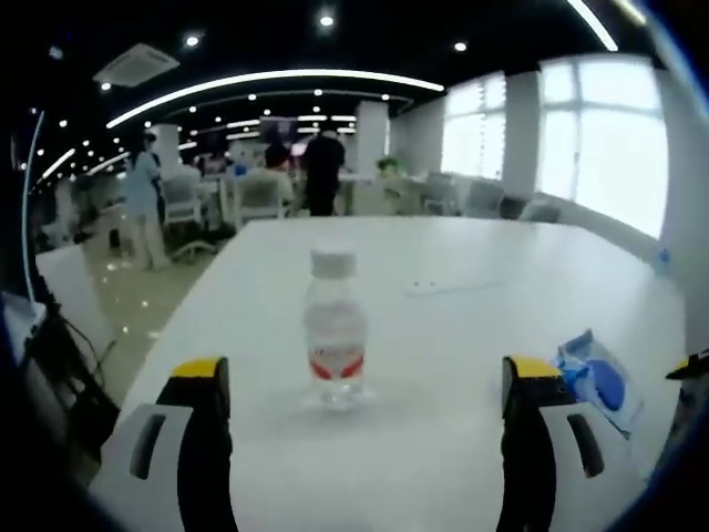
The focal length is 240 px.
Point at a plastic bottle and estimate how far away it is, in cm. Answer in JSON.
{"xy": [336, 320], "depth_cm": 16.2}
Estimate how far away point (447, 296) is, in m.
0.427
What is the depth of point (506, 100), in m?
2.253
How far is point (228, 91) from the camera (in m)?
3.294
